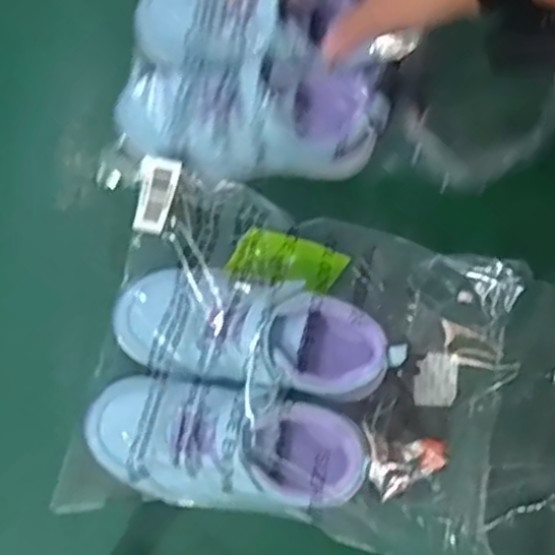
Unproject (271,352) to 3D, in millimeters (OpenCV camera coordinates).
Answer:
(-3, 47, 485)

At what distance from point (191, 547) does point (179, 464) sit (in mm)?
82

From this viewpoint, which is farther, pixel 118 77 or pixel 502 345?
pixel 118 77

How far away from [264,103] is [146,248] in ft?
0.432

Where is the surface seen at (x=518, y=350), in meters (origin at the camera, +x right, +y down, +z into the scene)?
(0.175, 0.052, 0.532)

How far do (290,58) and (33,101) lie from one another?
20.8 centimetres

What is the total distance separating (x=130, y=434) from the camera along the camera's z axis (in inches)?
19.40

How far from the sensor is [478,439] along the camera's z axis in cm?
52.1

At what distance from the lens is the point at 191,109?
539 millimetres

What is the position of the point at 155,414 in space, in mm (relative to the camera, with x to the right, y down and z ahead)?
(-77, 87, 495)

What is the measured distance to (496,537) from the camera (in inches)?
19.52

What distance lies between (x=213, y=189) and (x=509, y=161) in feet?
0.721

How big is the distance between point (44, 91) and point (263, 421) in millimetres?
313

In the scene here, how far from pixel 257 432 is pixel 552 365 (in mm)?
221

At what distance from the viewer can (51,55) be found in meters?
0.592

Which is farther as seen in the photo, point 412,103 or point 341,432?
point 412,103

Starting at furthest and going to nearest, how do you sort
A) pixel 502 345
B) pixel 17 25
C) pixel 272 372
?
pixel 17 25 → pixel 502 345 → pixel 272 372

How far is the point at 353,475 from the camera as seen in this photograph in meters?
0.476

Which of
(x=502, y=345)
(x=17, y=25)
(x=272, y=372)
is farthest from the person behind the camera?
(x=17, y=25)

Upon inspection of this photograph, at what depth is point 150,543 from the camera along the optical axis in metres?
0.529

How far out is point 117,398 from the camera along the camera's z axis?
0.510m

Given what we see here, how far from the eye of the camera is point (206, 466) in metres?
0.485
